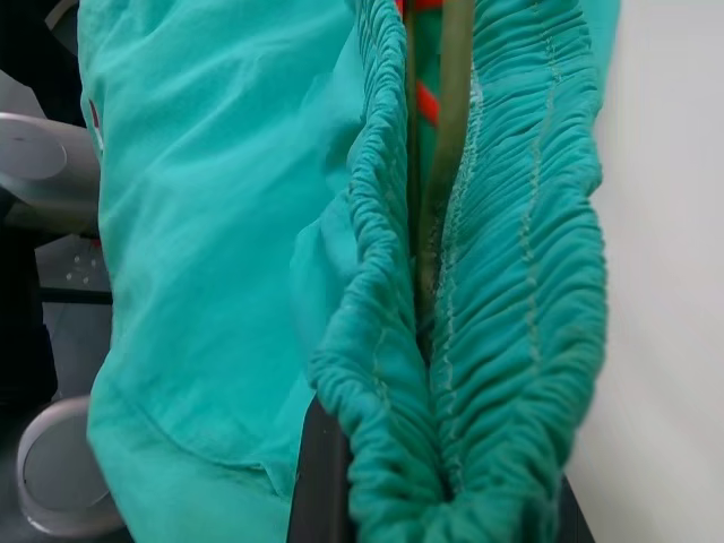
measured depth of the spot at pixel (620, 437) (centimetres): 14.6
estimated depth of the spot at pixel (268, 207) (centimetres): 13.7
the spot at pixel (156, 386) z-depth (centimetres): 13.3
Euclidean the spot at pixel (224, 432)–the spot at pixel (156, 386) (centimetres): 2.8
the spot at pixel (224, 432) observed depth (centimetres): 12.0
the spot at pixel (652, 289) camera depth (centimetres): 15.2
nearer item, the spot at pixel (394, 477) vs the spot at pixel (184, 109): spot at pixel (394, 477)
